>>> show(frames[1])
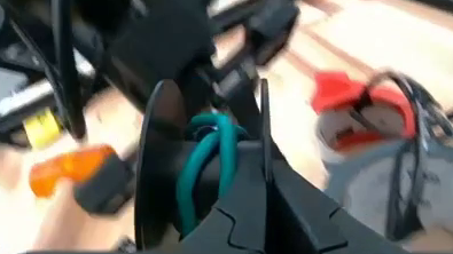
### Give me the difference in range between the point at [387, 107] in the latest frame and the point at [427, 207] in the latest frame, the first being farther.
10.5 centimeters.

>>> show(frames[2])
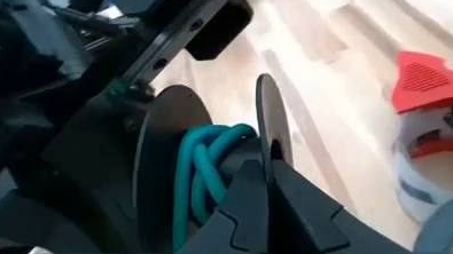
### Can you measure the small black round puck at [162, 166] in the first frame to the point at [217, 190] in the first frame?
1.9 centimeters.

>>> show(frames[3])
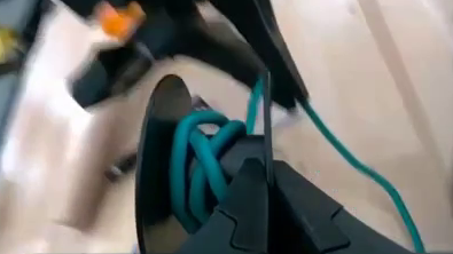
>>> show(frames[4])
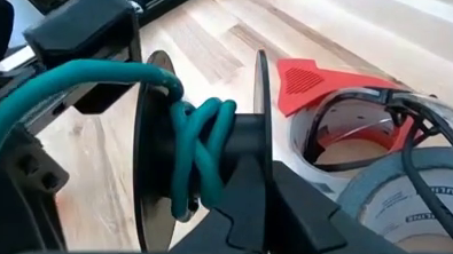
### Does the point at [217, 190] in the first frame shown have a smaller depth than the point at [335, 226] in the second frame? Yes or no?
No.

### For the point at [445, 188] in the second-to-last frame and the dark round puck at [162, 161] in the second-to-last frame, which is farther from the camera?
The point at [445, 188] in the second-to-last frame.

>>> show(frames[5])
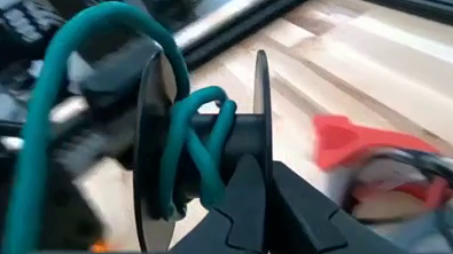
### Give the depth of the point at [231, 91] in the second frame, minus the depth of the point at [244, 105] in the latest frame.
-7.8 centimeters.

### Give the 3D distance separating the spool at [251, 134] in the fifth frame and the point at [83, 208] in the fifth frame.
6.6 centimeters.

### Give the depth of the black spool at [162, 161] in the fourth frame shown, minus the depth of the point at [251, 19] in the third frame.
-6.7 centimeters.

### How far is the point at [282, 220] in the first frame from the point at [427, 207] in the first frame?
16.2 centimeters.

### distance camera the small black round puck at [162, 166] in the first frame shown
11.9 centimeters.

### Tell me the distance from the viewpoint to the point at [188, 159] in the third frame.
12.0 centimeters.

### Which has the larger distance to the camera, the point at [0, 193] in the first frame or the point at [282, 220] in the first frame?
The point at [0, 193] in the first frame.

